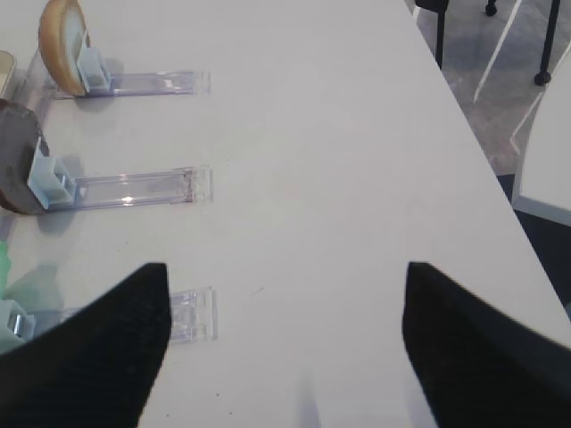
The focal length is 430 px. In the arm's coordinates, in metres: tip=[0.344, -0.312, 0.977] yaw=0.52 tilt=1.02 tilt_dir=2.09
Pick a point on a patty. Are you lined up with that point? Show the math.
Patty: at (18, 156)
Going straight down, the gripper lands at: (281, 424)
Offset right in the picture ~ -0.203 m
Offset up in the picture ~ 0.174 m
Picture right, in the arm's axes = (cos(yaw), sin(yaw)) = (cos(0.52), sin(0.52)) = (0.868, 0.497)
Picture up, in the arm's axes = (-sin(yaw), cos(yaw)) = (-0.497, 0.868)
Move = offset right * picture right + offset up * picture up = -0.203 * (0.868, 0.497) + 0.174 * (-0.497, 0.868) = (-0.263, 0.050) m
Goal = tip + move = (0.344, -0.312) + (-0.263, 0.050) = (0.081, -0.262) m
Distance to move = sqrt((-0.263)**2 + 0.050**2) = 0.268 m
Lined up (within 0.02 m)? 0.268 >= 0.02, so no
